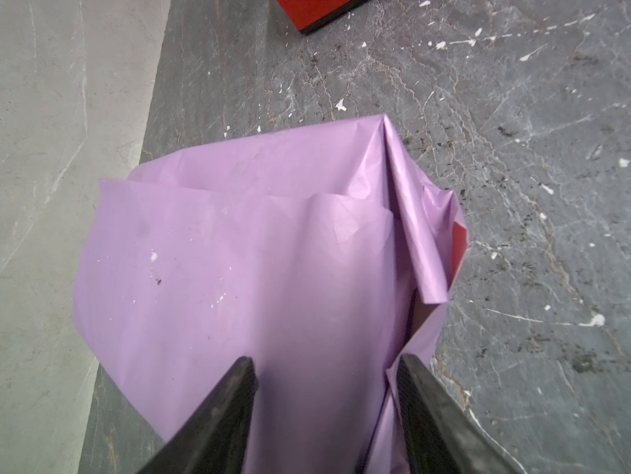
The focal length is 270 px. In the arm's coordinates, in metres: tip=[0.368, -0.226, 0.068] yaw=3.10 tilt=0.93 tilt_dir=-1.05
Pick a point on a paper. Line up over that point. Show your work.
Paper: at (236, 267)
Spot straight below the gripper: (325, 378)
Error right in the image ≈ -0.034 m
Error up in the image ≈ 0.039 m
Image right, in the arm's axes = (cos(yaw), sin(yaw)) = (cos(3.10), sin(3.10)) = (-0.999, 0.042)
Image up, in the arm's axes = (-sin(yaw), cos(yaw)) = (-0.042, -0.999)
Move = error right × image right + error up × image up = -0.034 × (-0.999, 0.042) + 0.039 × (-0.042, -0.999) = (0.032, -0.040) m
Goal = tip + move = (0.368, -0.226) + (0.032, -0.040) = (0.400, -0.266) m
Length of the move = √(0.032² + (-0.040)²) = 0.051 m
Lined up before the move (within 0.02 m)? 0.051 ≥ 0.02, so no
